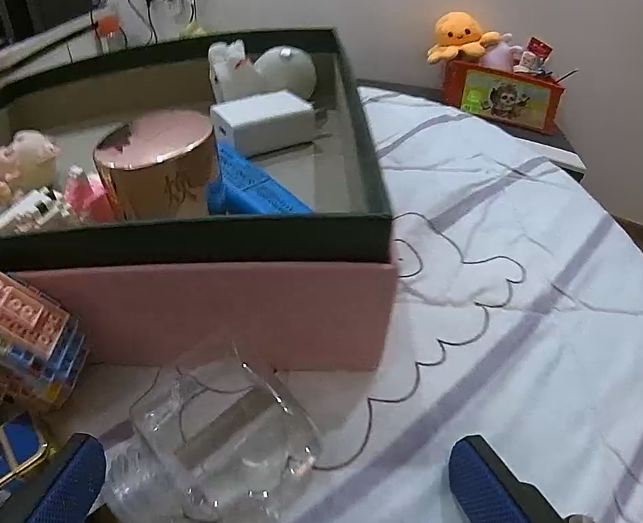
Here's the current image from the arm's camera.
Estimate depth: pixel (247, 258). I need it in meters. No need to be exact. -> about 0.10 m
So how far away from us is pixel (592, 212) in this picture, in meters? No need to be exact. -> about 0.20 m
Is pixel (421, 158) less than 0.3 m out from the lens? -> yes
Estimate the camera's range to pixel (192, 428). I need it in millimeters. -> about 102 mm
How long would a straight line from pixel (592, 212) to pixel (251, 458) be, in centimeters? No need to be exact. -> about 22 cm
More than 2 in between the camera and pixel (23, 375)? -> yes
